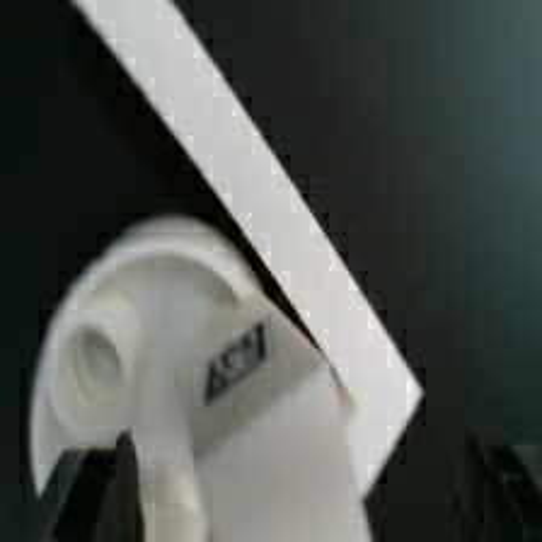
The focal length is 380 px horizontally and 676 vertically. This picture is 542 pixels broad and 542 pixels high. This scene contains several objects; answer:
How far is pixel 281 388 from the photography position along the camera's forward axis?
0.09 m

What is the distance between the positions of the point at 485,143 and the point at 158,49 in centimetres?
14.3

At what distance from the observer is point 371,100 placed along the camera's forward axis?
0.17 meters

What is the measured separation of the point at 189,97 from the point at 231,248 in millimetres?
35

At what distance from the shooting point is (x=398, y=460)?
0.641ft

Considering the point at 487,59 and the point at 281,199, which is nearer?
the point at 281,199

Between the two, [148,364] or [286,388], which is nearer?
[286,388]

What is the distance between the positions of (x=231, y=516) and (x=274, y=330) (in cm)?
3.7

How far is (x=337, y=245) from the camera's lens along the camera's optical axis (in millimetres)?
176

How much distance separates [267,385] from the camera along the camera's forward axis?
0.309 ft

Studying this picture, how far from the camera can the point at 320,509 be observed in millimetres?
88

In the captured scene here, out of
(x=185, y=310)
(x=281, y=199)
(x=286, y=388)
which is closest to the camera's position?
(x=286, y=388)

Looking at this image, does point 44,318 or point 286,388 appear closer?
point 286,388

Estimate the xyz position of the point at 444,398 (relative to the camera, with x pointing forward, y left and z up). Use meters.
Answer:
(0.193, -0.085, -0.037)

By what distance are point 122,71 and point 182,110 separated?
0.134ft

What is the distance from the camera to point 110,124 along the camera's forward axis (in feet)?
0.52

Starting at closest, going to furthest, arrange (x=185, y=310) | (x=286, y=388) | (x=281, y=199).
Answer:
(x=286, y=388)
(x=281, y=199)
(x=185, y=310)

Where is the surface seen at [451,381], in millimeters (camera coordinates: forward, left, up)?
(192, -88, -32)

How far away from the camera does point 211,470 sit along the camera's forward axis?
8.5 centimetres

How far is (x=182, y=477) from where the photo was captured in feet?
0.56

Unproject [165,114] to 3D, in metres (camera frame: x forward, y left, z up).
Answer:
(0.134, 0.038, 0.030)

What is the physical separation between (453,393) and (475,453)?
12.6 centimetres

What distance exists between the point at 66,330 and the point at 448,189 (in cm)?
16.5
